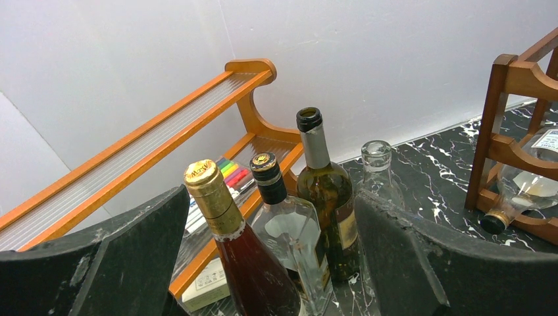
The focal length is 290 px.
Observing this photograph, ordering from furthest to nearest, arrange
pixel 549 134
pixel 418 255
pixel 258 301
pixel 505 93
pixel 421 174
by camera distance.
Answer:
1. pixel 421 174
2. pixel 549 134
3. pixel 505 93
4. pixel 258 301
5. pixel 418 255

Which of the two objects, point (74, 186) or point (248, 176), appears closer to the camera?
point (74, 186)

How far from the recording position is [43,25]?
1.537 ft

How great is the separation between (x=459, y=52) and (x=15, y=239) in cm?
80.9

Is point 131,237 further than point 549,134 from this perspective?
No

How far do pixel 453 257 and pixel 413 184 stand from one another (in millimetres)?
563

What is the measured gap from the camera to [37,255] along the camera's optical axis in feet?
0.198

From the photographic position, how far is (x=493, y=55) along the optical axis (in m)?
0.634

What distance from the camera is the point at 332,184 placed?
35.0 centimetres

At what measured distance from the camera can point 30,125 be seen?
54.1 centimetres

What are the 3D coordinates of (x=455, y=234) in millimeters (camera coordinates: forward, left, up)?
(87, -56, -23)

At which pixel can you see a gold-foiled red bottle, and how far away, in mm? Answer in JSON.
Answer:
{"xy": [227, 230], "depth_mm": 243}

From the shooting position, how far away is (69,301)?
0.065m

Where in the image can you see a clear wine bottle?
(527, 187)

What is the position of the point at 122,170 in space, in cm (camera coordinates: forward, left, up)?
(32.8, 17.6, -1.1)

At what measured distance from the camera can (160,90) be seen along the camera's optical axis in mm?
557

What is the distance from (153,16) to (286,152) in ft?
1.090

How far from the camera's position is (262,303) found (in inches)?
11.44

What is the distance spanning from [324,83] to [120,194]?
53.6 cm
